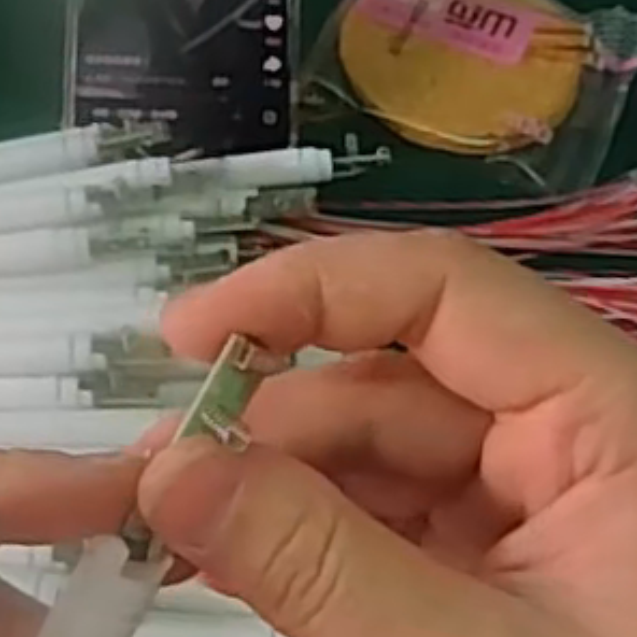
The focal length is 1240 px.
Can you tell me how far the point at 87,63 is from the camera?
40.6 centimetres

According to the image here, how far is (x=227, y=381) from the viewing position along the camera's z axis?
6.62 inches

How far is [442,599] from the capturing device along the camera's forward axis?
16.0cm

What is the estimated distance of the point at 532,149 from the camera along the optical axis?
16.95 inches

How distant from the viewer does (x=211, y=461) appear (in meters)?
0.163

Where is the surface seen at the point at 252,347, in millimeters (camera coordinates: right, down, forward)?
(-9, 4, 167)

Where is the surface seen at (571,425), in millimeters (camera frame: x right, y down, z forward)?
(32, 13, 164)

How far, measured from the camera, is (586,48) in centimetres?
44.7

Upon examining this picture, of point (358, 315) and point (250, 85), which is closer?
point (358, 315)

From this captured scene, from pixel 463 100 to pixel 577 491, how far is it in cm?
28.4

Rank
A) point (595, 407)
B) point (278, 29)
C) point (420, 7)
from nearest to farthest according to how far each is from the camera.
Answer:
point (595, 407)
point (278, 29)
point (420, 7)

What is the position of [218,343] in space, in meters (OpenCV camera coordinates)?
(-0.013, 0.003, 0.166)

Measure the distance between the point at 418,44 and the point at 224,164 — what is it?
104mm

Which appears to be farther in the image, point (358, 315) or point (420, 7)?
point (420, 7)

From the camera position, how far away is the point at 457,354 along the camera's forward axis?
6.63 inches

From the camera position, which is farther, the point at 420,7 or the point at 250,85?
the point at 420,7

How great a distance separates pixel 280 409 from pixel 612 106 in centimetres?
29.4

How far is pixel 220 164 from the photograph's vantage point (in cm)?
38.0

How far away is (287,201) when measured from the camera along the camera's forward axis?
0.386 meters

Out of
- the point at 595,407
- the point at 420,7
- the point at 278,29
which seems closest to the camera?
the point at 595,407

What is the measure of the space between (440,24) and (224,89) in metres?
0.091

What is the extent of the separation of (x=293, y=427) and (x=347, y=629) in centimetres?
3.0

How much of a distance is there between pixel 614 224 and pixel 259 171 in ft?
0.398
